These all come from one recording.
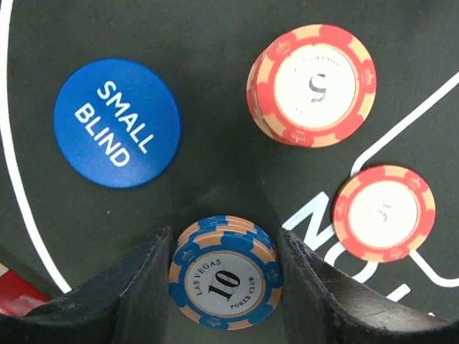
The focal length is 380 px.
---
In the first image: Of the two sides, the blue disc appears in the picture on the left.
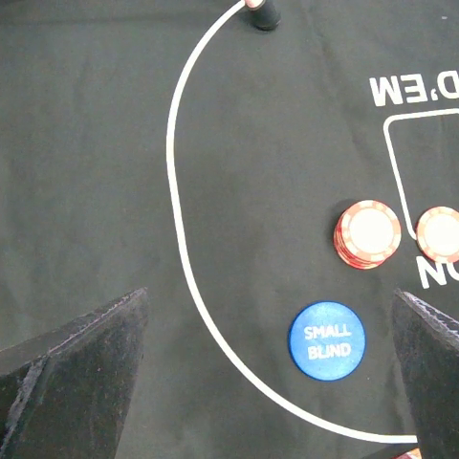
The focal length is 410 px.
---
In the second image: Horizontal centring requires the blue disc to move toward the left.
